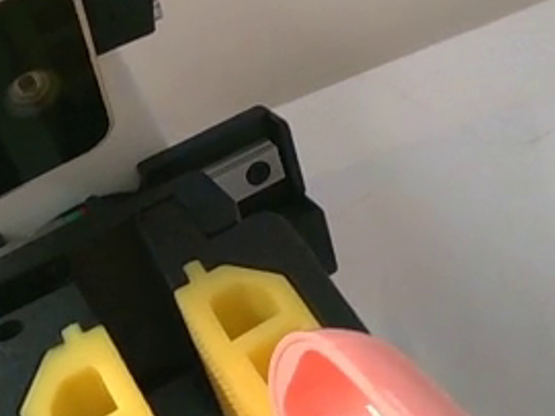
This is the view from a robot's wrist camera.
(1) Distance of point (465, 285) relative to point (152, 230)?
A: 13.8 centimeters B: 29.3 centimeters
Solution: B
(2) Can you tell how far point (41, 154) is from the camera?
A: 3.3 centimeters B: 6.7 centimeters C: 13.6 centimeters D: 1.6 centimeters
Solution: C
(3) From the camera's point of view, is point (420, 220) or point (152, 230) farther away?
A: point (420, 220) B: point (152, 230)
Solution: A
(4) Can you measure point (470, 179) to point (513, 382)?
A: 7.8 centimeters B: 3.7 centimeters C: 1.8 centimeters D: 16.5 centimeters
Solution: D
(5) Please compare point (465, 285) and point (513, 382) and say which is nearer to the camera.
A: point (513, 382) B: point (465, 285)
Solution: A
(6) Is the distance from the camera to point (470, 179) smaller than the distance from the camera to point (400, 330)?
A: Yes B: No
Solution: B
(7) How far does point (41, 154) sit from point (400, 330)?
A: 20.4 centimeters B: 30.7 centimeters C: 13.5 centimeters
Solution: B
